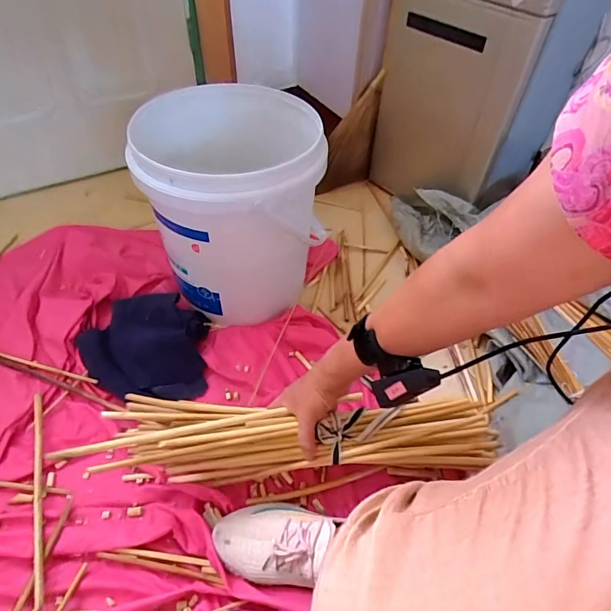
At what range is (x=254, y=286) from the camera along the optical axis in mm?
744

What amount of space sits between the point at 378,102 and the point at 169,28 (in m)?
0.47

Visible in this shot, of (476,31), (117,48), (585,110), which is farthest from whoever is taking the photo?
(117,48)

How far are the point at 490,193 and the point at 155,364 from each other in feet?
2.47

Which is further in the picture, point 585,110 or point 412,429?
point 412,429

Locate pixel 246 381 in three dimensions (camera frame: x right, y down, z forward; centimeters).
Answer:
(-9.6, 12.5, 71.5)

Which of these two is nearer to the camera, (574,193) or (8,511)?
(574,193)

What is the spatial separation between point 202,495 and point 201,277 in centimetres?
32.3

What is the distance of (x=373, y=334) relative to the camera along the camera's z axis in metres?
0.45

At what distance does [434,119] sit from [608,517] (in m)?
0.88

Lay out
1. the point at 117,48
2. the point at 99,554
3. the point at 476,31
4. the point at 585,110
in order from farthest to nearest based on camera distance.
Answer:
the point at 117,48
the point at 476,31
the point at 99,554
the point at 585,110

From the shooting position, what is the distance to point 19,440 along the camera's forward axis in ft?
2.08

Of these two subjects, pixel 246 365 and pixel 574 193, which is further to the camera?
pixel 246 365

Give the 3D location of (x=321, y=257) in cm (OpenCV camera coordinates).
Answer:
(3.3, -9.8, 89.5)

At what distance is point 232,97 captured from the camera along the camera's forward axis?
713mm

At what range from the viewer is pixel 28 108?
35.80 inches

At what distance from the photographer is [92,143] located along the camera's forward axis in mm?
1012

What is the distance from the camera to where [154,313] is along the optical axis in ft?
2.41

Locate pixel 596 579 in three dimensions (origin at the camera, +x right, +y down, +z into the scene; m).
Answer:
(0.107, 0.100, 0.160)

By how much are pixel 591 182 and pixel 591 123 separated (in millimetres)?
26

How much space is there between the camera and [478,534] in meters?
0.17

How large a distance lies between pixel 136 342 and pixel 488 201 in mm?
750

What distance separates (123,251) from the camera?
0.86 metres
